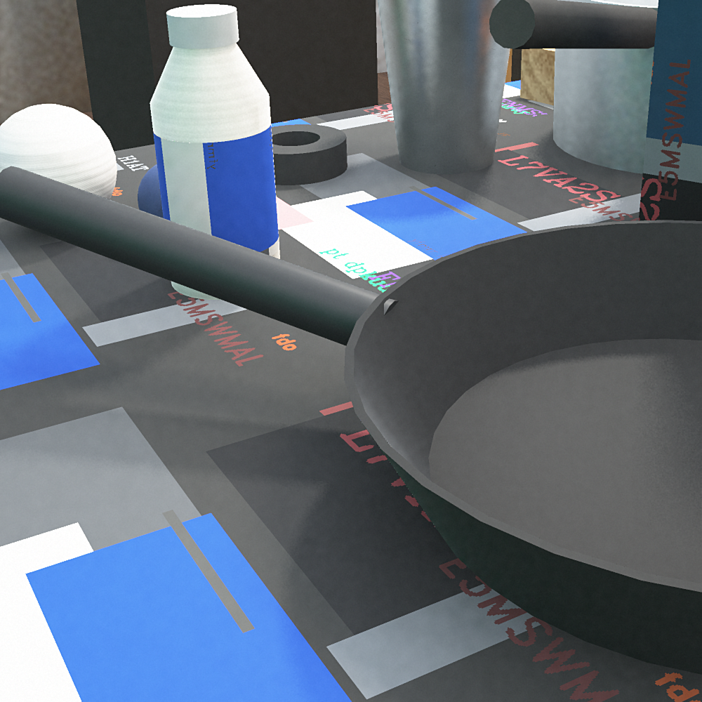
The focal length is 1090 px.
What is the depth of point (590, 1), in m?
0.626
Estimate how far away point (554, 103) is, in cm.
69.8
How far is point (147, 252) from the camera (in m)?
0.415
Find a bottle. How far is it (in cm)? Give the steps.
Position in the image: (214, 135)
Edges: (154, 137), (271, 129)
Apparent size = sqrt((271 - 154)^2 + (137 - 129)^2) = 117 px
Actual size ≈ 5.2 cm
Distance from the camera = focal length * actual size / apparent size = 1090 * 5.2 / 117 = 48.4 cm
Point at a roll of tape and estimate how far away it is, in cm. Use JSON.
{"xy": [309, 157], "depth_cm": 64.1}
